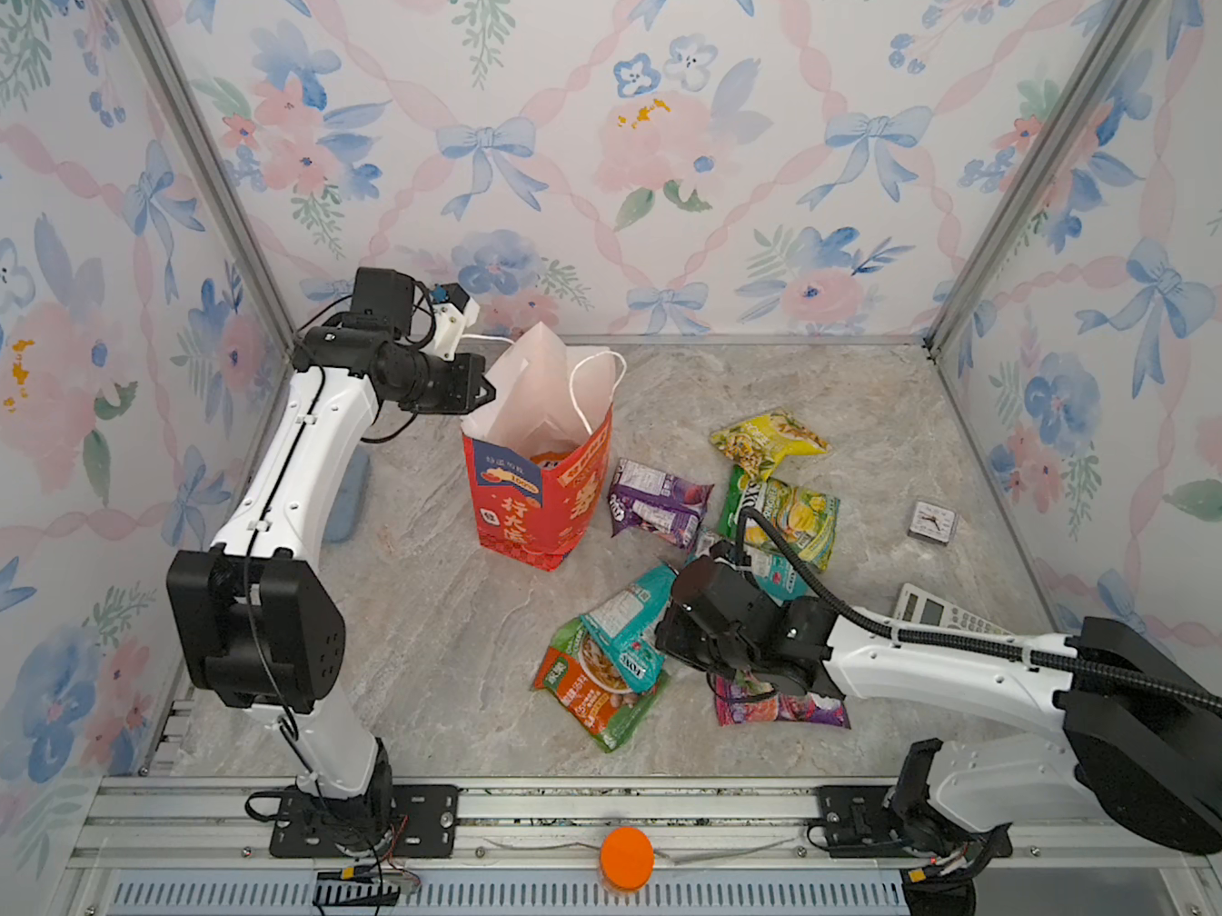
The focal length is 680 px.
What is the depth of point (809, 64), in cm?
90.0
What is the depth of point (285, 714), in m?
0.516
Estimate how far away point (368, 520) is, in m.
1.003
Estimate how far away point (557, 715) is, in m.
0.827
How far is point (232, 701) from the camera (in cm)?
49.6
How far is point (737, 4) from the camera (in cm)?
84.9
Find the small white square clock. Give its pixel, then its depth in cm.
(929, 523), 97.2 cm
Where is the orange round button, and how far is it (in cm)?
(627, 858), 65.9 cm
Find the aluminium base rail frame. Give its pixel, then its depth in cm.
(528, 847), 74.2 cm
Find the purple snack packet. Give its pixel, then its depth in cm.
(661, 505), 97.1 cm
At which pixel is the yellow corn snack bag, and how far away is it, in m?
(759, 445), 1.043 m
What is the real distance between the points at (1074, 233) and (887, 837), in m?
0.817
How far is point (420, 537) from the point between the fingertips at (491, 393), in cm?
27.9
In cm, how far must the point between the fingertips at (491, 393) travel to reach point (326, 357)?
28.2
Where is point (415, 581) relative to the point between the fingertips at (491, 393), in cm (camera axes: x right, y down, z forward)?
-11.7, 25.8, 9.7
